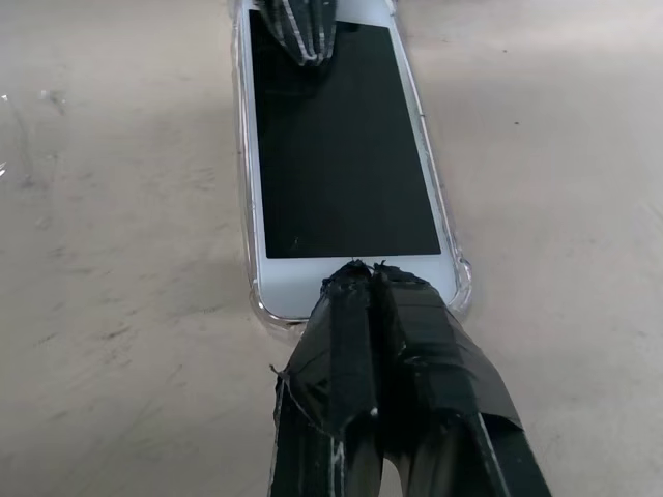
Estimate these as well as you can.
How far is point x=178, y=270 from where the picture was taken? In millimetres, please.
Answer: It's about 107 millimetres away.
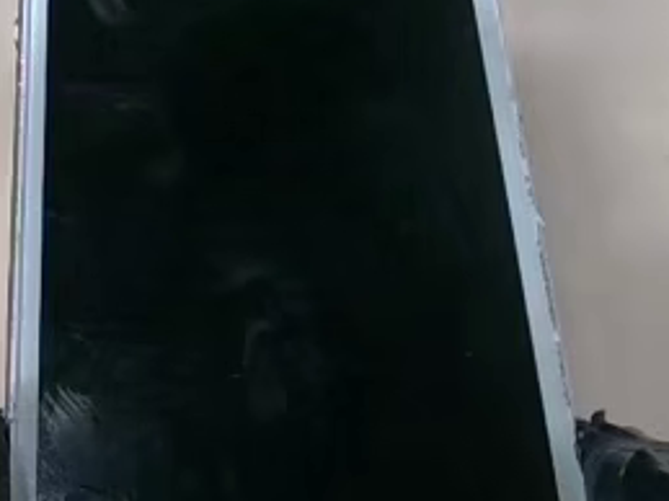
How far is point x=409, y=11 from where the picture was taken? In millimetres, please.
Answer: It's about 127 millimetres away.
